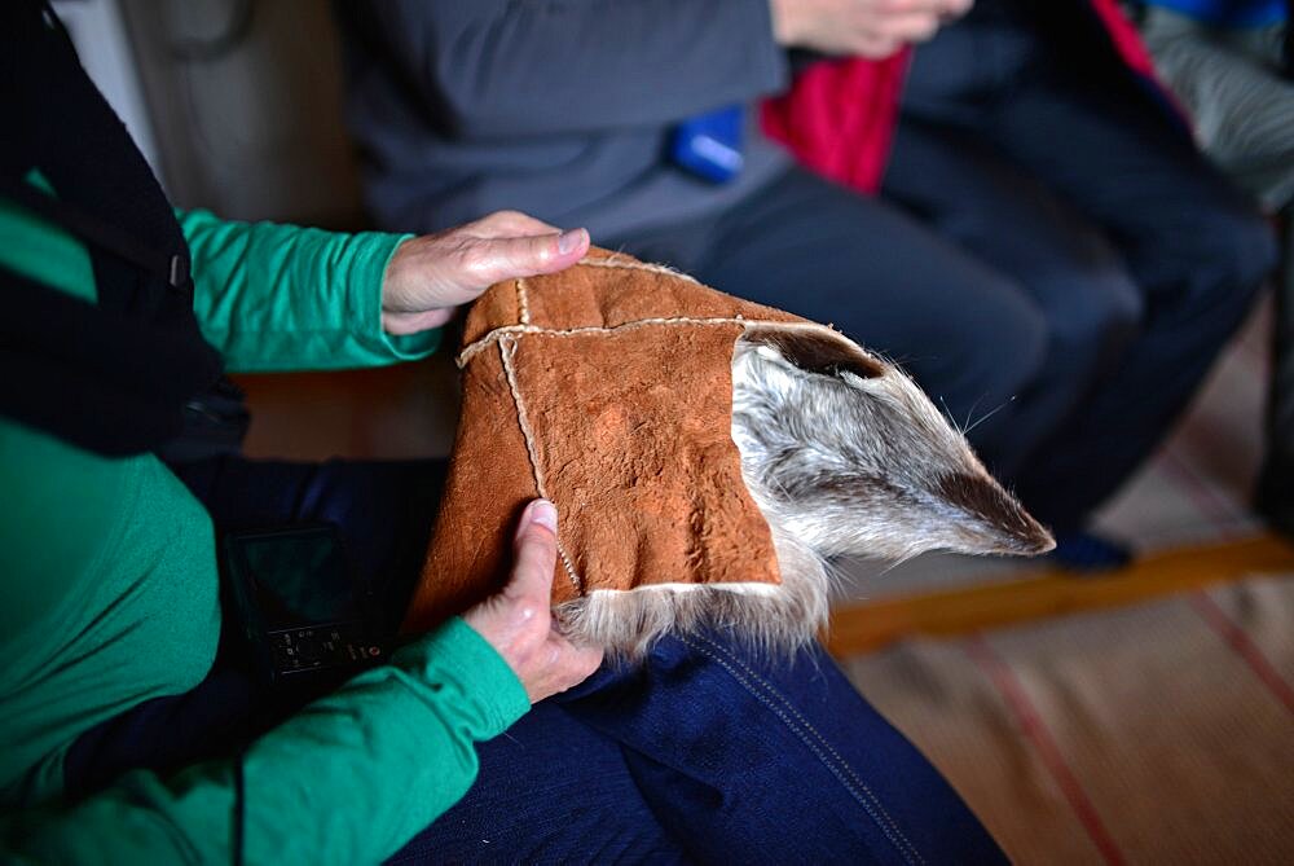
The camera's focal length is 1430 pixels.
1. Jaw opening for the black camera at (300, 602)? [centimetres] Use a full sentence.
Measured across, the black camera at (300, 602) comes to 10.0 cm.
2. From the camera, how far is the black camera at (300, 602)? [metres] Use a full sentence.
Looking through the camera, the black camera at (300, 602) is about 0.826 m away.
